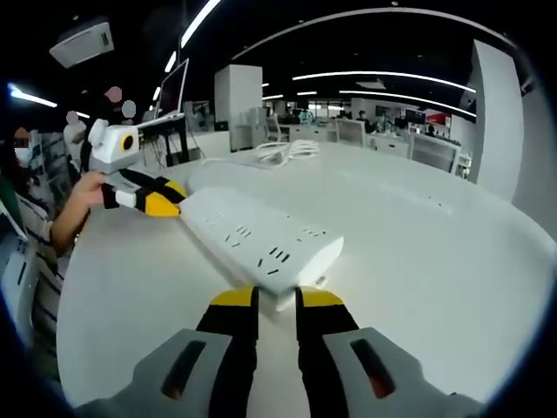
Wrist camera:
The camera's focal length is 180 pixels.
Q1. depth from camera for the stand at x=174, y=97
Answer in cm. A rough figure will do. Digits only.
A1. 56

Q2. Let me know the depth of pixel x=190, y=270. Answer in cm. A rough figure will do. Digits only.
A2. 16

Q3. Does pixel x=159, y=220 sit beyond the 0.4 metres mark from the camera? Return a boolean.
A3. False

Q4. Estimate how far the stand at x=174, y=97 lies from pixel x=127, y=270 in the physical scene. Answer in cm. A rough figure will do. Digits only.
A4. 72

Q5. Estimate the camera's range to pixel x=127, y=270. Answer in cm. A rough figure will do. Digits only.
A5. 14

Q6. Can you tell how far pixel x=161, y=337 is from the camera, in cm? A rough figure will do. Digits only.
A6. 9

